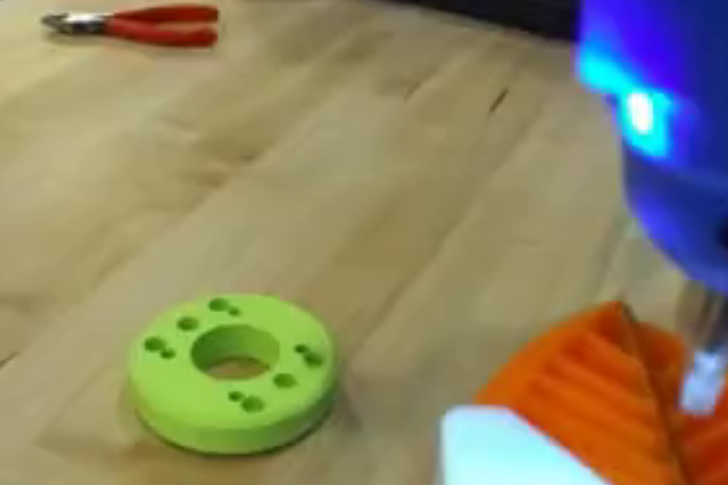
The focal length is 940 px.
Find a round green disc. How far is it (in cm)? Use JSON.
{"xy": [234, 354], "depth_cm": 42.0}
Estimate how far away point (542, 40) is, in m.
0.779
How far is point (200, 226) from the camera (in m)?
0.515
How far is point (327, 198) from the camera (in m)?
0.551
